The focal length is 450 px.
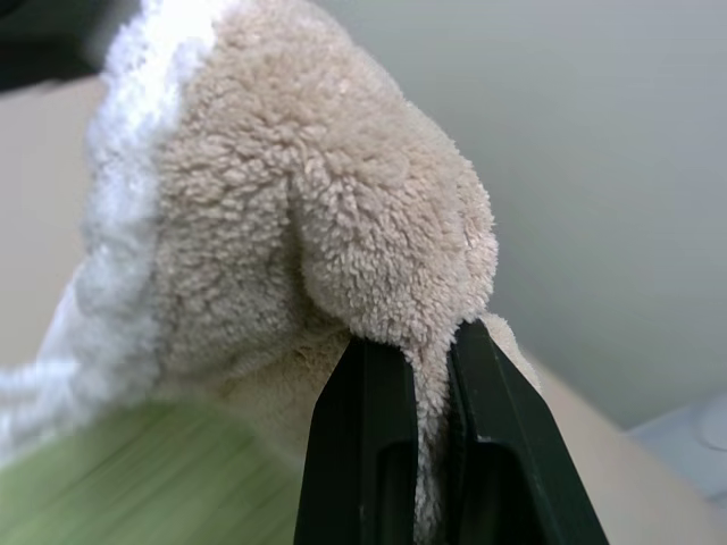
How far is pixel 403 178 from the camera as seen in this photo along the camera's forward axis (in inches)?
2.78

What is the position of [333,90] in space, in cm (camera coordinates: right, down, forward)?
(-0.5, -2.9, 7.0)

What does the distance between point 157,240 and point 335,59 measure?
0.041m

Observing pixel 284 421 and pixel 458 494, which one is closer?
pixel 458 494

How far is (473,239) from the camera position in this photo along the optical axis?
8.5 cm

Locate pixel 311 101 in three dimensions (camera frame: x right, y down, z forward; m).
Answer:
(-0.008, -0.027, 0.068)

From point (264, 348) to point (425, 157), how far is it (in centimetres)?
4.5

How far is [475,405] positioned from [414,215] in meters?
0.030

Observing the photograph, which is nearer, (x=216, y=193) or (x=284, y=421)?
(x=216, y=193)

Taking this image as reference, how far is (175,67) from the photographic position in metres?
0.070

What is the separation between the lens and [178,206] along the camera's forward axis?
67 millimetres

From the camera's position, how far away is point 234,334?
78 millimetres

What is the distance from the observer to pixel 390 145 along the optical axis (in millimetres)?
71

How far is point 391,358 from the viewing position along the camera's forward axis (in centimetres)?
6.9

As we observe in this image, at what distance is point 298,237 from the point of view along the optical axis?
0.232 feet

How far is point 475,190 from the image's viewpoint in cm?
9.1

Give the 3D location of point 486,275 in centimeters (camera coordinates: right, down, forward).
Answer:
(2.3, 0.0, 8.7)

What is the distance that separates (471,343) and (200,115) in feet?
0.184

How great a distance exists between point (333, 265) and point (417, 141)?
0.087ft

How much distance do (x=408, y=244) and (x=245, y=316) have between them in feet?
0.097
